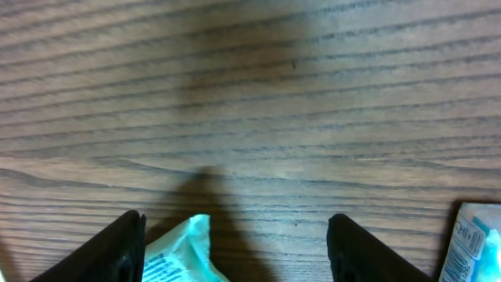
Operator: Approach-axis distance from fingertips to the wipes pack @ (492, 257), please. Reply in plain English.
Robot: The fingertips would draw level with the wipes pack @ (492, 257) after a forward move of 8 millimeters.
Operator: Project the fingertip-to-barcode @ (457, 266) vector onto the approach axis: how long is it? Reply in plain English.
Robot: The approach depth from the fingertips to the barcode @ (457, 266) is about 17 millimeters.
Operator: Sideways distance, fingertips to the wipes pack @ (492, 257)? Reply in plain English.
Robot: To line the gripper up with the wipes pack @ (492, 257), it needs to move 95 millimeters to the right.
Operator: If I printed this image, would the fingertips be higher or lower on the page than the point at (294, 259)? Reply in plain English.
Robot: The fingertips are higher in the image.
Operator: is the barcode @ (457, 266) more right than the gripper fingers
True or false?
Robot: true
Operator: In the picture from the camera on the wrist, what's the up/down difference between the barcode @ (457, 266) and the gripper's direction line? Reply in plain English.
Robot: The tool-frame vertical offset from the gripper line to the barcode @ (457, 266) comes out to 39 millimeters down.
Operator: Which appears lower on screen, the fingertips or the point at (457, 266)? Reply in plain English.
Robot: The point at (457, 266) is lower in the picture.
